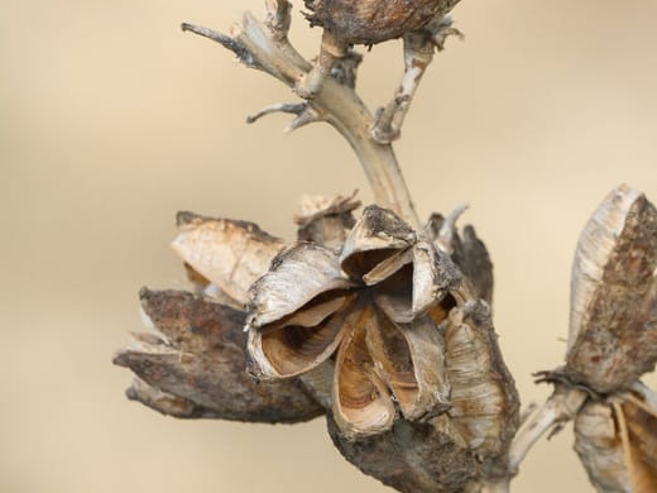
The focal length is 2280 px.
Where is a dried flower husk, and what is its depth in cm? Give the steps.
Pixel: (358, 321)
Endpoints: (279, 255), (446, 397)
Apparent size = √((446 − 279)² + (397 − 255)²) = 219 px
True size ≈ 5.6 cm
Depth = focal length × true size ÷ apparent size = 2280 × 5.6 ÷ 219 = 58.3 cm
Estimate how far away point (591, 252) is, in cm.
62.2
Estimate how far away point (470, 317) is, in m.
0.588
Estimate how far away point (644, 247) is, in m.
0.621
